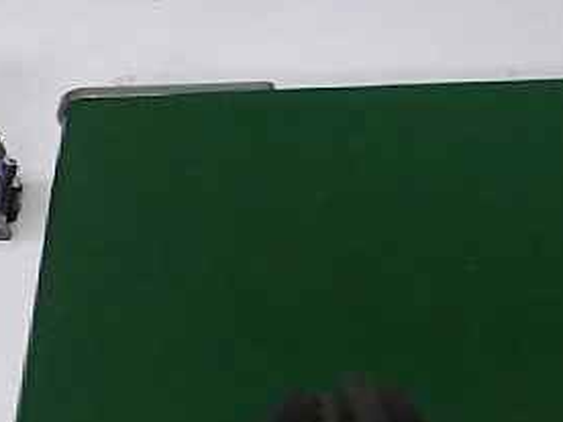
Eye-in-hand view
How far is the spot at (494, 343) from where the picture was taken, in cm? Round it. I'd say 31 cm.
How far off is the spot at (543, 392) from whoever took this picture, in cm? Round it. Maybe 29 cm.
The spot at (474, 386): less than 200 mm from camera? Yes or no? No
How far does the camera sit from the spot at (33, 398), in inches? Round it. Somewhere near 12 in.
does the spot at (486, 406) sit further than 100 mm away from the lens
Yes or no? Yes
